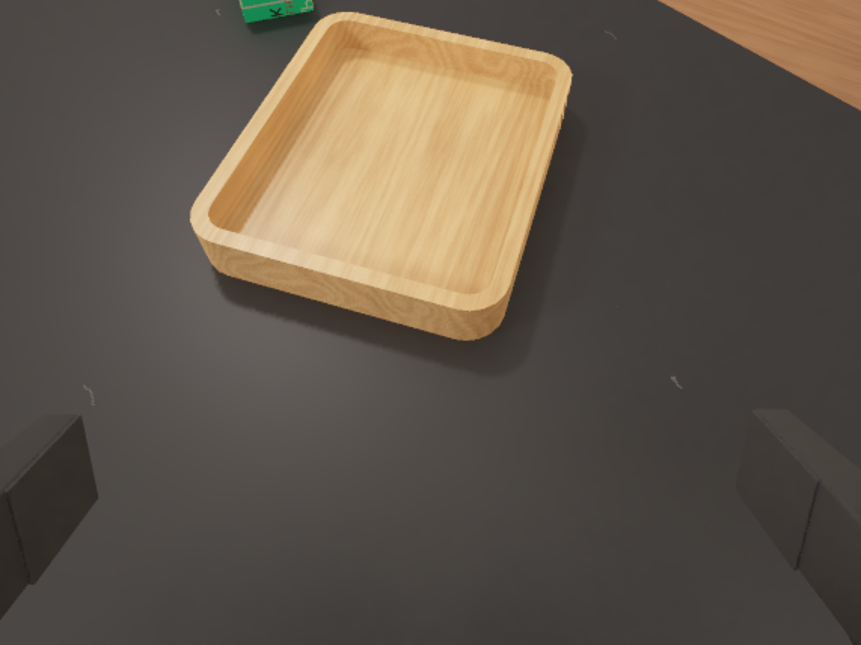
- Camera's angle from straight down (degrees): 29
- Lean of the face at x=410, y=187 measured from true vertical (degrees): 90
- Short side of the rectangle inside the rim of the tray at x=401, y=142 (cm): 9
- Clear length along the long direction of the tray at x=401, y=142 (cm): 11
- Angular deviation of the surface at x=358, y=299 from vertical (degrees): 0
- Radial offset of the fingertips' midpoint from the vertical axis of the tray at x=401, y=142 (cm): 12
